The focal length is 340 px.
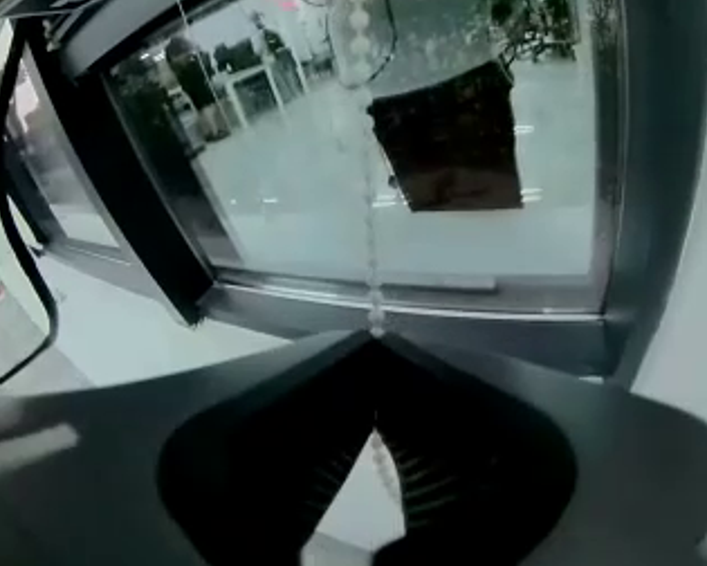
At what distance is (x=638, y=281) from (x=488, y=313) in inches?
9.82

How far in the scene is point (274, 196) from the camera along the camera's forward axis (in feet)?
2.045

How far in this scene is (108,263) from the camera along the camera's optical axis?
3.770ft

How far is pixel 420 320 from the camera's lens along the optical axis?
1.975ft

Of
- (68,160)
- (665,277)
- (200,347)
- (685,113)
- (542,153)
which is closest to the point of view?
(685,113)

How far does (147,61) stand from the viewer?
1.560 ft

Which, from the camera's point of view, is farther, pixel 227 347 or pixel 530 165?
pixel 227 347

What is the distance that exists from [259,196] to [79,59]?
41.2 centimetres

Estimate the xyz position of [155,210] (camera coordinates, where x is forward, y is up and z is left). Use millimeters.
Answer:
(690, 137, 438)

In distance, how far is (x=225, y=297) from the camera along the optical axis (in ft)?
2.659

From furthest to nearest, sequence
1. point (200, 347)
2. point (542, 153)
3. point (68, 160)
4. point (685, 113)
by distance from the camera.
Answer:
1. point (200, 347)
2. point (68, 160)
3. point (542, 153)
4. point (685, 113)

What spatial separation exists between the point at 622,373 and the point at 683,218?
0.897 ft

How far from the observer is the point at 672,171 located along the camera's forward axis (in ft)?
0.707

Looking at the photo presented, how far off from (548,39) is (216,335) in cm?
81.3

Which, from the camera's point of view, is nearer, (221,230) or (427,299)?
(427,299)

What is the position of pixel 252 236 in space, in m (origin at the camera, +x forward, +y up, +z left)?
(0.753, 0.096, 0.228)

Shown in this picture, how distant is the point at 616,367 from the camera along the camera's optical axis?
1.386 ft

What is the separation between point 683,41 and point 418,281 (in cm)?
53.5

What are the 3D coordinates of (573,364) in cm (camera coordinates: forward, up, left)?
(46.1, -13.8, -31.5)

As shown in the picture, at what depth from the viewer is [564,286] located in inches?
20.22

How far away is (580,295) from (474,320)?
17.6 centimetres

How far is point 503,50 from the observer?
0.293 meters

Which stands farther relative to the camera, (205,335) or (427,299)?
(205,335)
